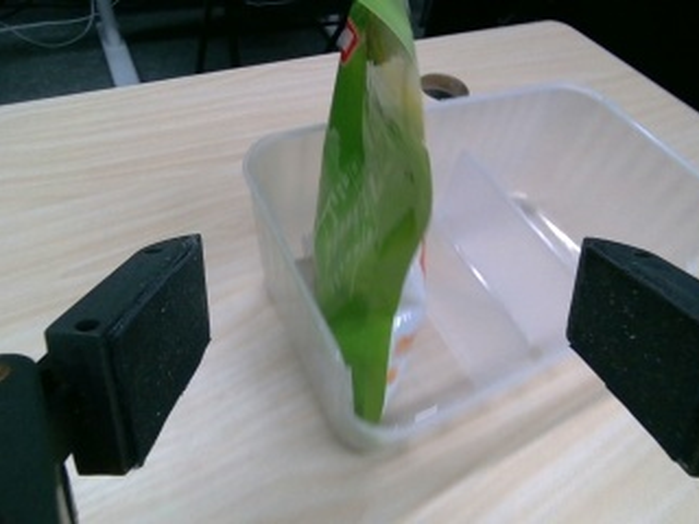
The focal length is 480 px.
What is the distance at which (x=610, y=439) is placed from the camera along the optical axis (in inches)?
10.00

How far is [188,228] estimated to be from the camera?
0.309 m

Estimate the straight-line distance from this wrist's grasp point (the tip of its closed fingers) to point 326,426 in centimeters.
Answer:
15.4

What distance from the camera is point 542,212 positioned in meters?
0.353

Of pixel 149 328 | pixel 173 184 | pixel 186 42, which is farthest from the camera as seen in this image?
pixel 186 42

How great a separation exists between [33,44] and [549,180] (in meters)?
1.769

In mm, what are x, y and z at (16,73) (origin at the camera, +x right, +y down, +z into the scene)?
(-998, -567, 1425)

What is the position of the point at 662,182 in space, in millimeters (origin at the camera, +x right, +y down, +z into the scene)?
(184, -47, 274)

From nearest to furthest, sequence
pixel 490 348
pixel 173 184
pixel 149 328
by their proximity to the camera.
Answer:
pixel 149 328 < pixel 490 348 < pixel 173 184

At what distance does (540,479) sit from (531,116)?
222 mm

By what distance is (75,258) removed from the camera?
0.932ft

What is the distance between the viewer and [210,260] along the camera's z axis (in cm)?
29.5

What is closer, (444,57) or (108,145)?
(108,145)

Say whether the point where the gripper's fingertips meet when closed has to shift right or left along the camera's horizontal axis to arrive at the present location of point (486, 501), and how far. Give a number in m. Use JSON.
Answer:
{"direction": "right", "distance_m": 0.055}

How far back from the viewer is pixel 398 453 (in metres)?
0.236

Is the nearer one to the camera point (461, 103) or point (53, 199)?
point (461, 103)

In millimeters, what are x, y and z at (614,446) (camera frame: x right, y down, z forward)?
(143, 100, 252)

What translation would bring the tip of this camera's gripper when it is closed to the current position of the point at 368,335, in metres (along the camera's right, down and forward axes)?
(-0.004, 0.025, 0.066)

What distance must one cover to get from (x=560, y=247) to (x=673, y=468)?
0.496 ft

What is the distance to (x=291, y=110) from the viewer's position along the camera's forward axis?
401mm

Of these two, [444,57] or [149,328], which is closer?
[149,328]

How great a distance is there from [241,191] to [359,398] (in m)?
0.193

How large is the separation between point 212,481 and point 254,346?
7.1 cm

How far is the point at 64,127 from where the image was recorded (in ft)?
1.160

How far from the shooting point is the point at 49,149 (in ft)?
1.108

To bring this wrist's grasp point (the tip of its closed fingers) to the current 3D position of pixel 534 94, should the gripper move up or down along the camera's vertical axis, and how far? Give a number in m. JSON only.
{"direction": "up", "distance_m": 0.109}
